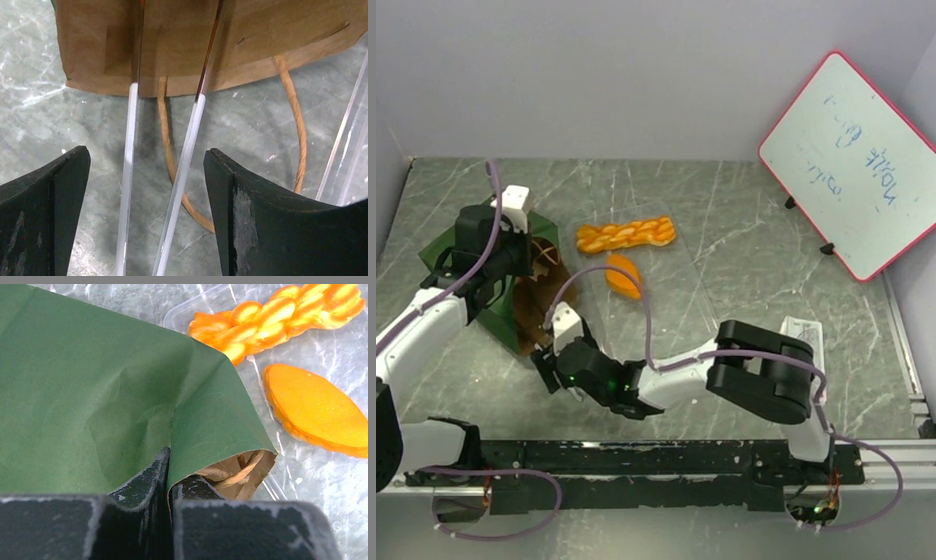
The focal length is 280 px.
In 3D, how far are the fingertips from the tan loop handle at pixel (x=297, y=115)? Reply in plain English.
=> Right now, the tan loop handle at pixel (x=297, y=115) is 10 cm from the gripper tips.
